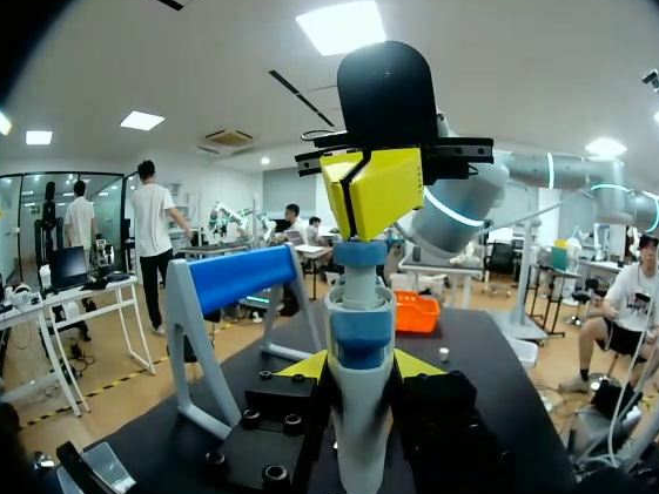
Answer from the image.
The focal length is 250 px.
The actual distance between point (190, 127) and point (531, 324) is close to 17.2 feet.
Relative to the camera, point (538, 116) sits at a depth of 6.6 feet.
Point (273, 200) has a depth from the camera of 20.4 feet.
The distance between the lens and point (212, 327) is 7.8 feet.
